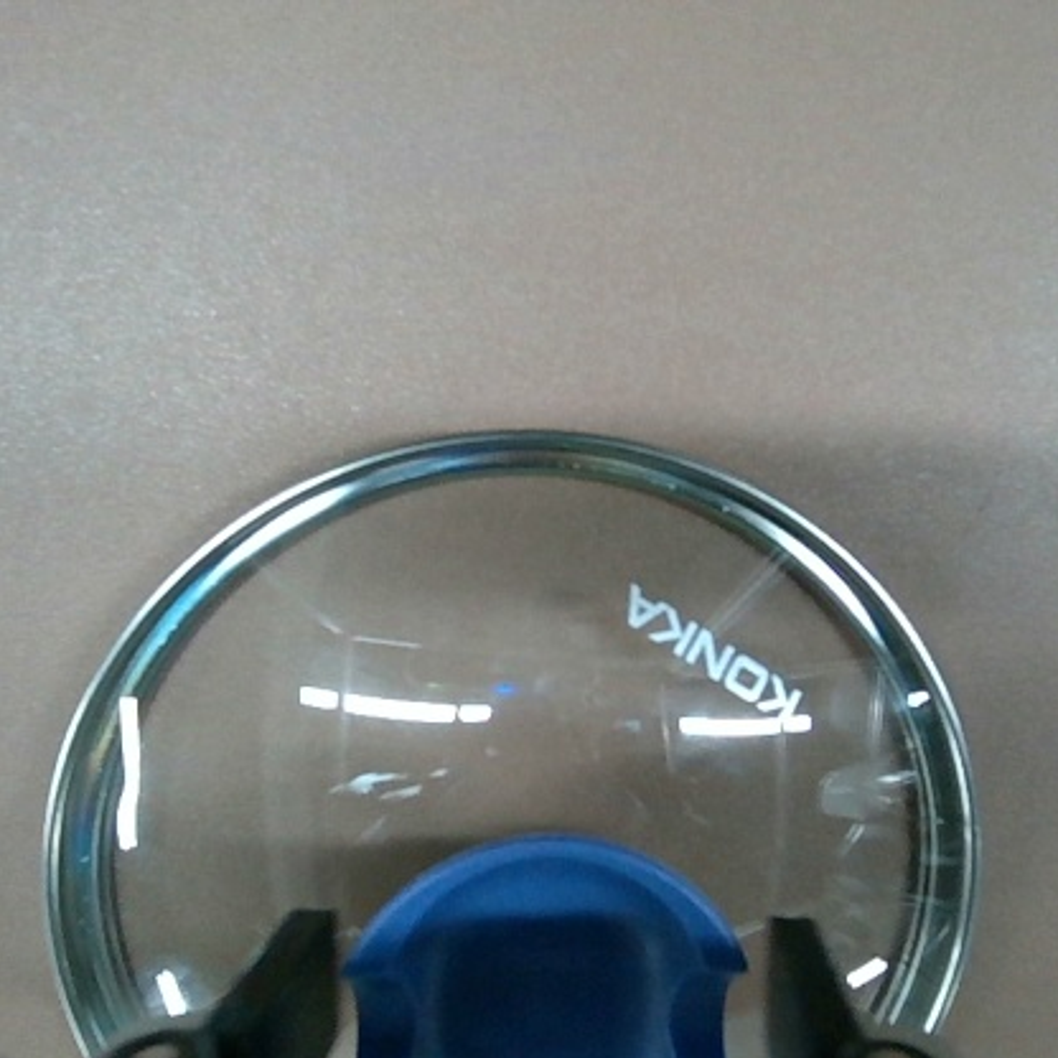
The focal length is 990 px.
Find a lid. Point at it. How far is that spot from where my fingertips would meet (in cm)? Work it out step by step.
Where the fingertips would meet: at (551, 994), depth ≈ 16.4 cm
Lid: at (466, 642), depth ≈ 18.1 cm
Ahead = object depth - fingertip depth = 18.1 - 16.4 = 1.7 cm
Right of the fingertips ≈ -1.6 cm
Down from the fingertips ≈ -5.8 cm
Distance = sqrt(ahead^2 + right^2 + down^2) = sqrt(1.7^2 + (-1.6)^2 + (-5.8)^2) = 6.3 cm
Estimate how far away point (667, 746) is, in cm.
18.9
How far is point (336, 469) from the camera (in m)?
0.172
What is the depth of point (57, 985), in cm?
18.0
